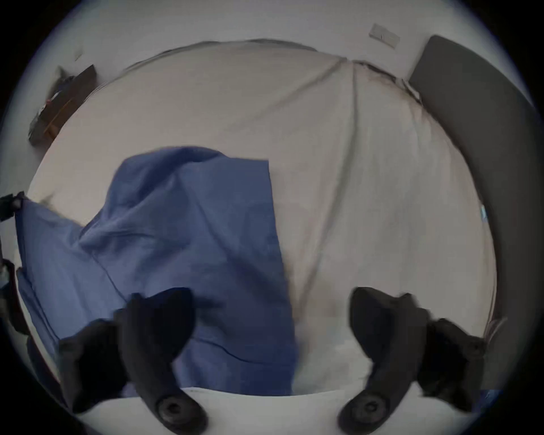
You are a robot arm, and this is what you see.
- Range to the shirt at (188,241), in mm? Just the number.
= 121
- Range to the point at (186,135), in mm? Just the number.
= 166
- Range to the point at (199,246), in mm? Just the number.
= 119
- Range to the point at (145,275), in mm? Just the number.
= 103
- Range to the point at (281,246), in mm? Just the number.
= 127
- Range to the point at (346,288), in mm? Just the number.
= 117
